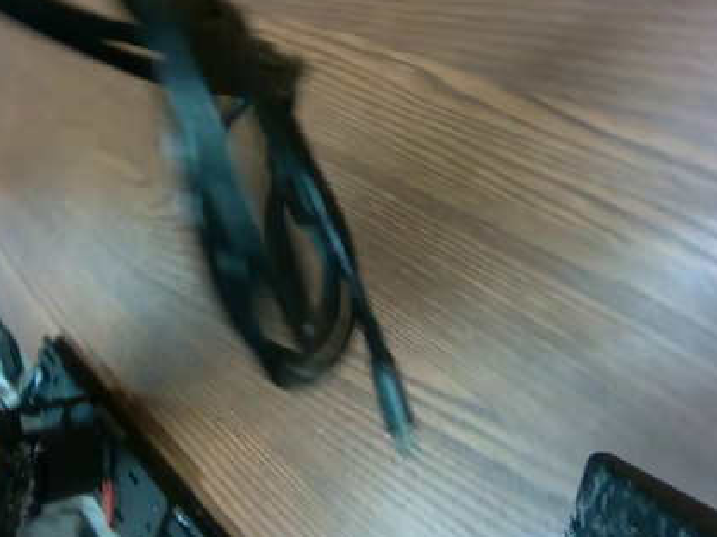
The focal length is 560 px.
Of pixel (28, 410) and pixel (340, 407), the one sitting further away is pixel (28, 410).
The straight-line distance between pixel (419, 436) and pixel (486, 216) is 136 mm.
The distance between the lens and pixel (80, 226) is 563 mm.
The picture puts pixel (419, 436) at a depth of 338 mm.
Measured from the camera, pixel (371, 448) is 355 mm away.
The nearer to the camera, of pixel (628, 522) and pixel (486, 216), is pixel (628, 522).
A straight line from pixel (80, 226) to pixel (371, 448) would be 398 mm long.
